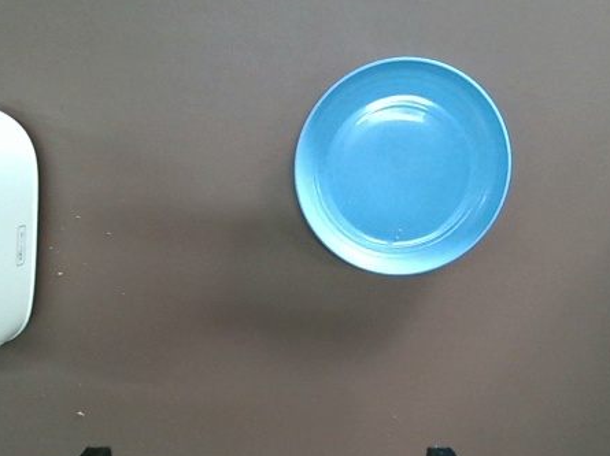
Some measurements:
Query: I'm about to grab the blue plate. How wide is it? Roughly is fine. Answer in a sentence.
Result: It measures about 20 centimeters.
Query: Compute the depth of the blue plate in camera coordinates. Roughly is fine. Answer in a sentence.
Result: It's about 50 centimeters away.
